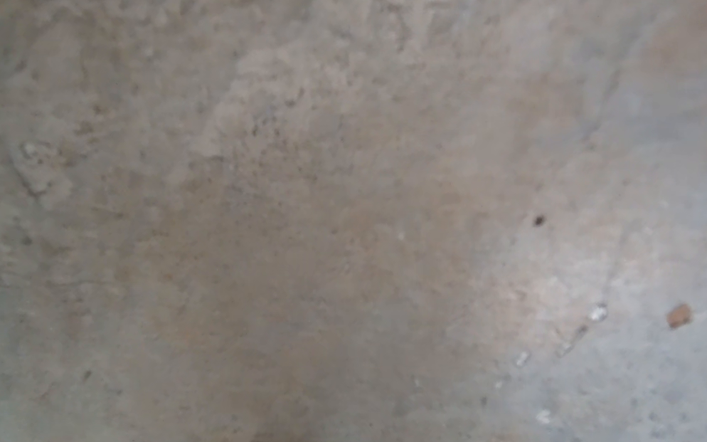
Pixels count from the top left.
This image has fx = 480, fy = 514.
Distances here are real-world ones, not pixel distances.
1. how far away is the spot at (133, 338) from the spot at (499, 100)
6.8 centimeters
2. I want to know how far the spot at (679, 114) is from the camera.
6.7 centimeters
3. I want to know how far the spot at (679, 114) is from the spot at (59, 396).
10.8 centimeters
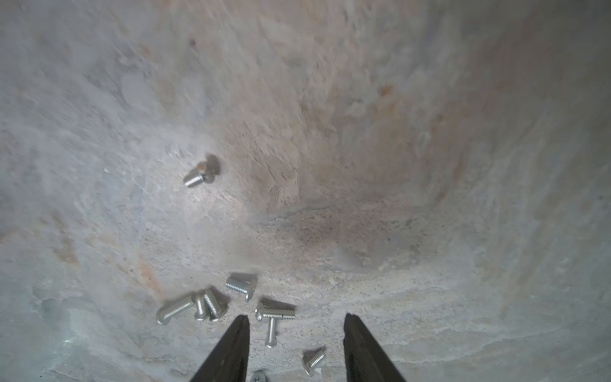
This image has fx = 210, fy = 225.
4. how far away is the spot at (315, 171) from the spot at (364, 339)
6.5 centimeters
5. I want to know how far the spot at (364, 339) is from the camera.
7.6 centimeters
6. I want to know how far the spot at (298, 359) is from the spot at (226, 101).
16.1 centimeters
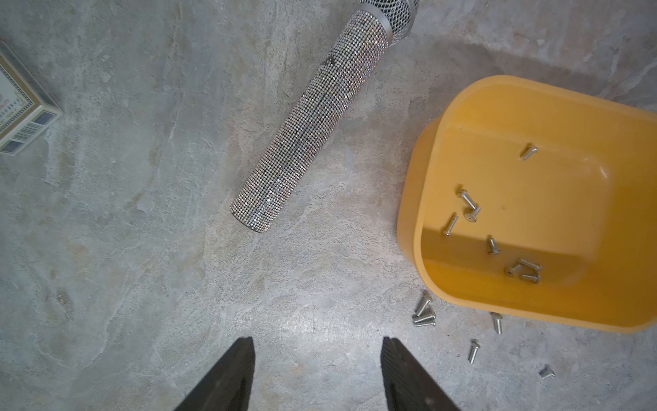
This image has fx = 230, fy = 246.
7. how far away is the spot at (512, 181) from the spot at (356, 300)
19.8 centimeters
8. I want to know how far the spot at (356, 300) is from the camera.
24.2 centimeters
9. I want to know how far the spot at (115, 380) is from the spot at (317, 119).
31.1 centimeters
